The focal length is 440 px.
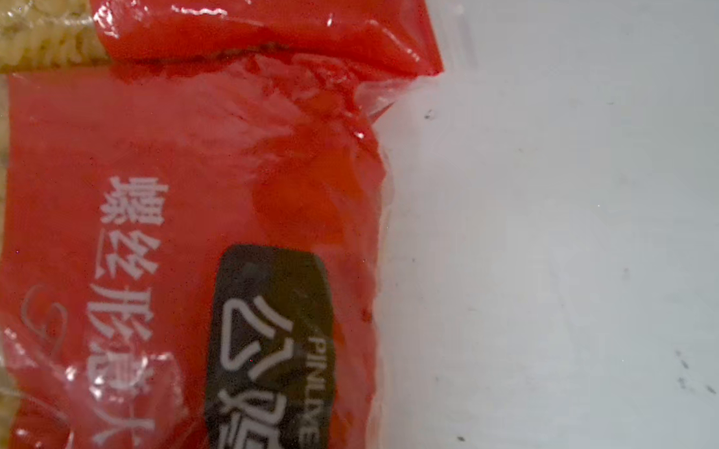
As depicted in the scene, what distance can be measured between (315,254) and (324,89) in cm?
3.9

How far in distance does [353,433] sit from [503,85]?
9.7 centimetres

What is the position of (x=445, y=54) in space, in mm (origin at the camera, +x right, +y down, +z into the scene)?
(22, -44, 137)

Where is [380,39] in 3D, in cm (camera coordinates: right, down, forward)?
(0.4, -4.0, 11.0)

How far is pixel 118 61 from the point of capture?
0.10 meters

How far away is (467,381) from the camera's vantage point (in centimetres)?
12.1

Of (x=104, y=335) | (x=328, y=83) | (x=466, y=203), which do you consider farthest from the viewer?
(x=466, y=203)

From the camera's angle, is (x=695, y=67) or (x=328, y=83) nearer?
(x=328, y=83)

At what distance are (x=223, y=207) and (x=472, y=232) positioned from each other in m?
0.07

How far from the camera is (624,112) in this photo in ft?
0.45

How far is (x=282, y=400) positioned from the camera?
0.253 feet

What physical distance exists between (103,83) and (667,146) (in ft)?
0.46

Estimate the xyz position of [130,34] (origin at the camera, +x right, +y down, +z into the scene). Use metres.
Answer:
(-0.056, -0.044, 0.100)

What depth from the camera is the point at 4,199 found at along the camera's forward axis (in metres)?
0.08

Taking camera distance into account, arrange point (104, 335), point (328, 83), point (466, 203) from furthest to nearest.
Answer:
1. point (466, 203)
2. point (328, 83)
3. point (104, 335)

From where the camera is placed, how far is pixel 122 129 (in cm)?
8.8

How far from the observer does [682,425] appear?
122mm

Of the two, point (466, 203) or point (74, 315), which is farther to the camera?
point (466, 203)

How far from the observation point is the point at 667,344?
125 mm

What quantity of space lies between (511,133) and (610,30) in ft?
0.12

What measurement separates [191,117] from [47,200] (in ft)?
0.12

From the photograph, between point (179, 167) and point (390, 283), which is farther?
point (390, 283)

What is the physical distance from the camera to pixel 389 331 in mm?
122
